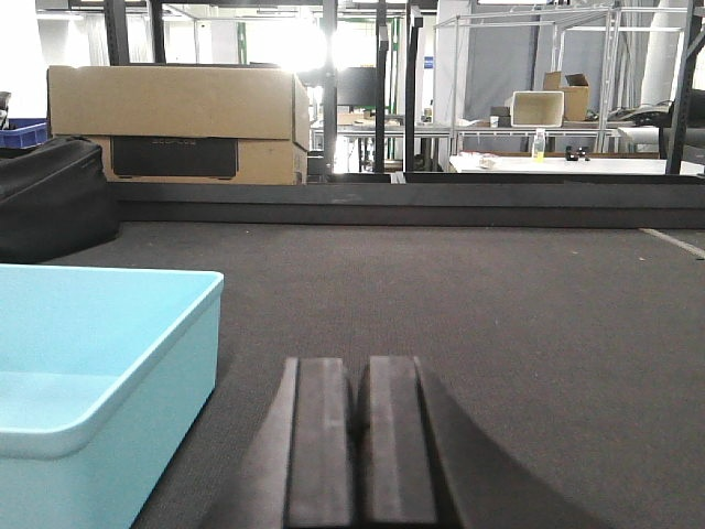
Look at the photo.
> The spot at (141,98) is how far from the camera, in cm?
97.7 centimetres
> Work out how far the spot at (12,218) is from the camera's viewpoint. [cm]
75.5 centimetres
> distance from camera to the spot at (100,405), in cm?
25.7 centimetres
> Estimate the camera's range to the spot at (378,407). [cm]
9.3 centimetres
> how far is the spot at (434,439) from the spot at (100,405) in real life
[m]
0.221 metres
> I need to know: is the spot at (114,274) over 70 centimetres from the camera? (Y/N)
N
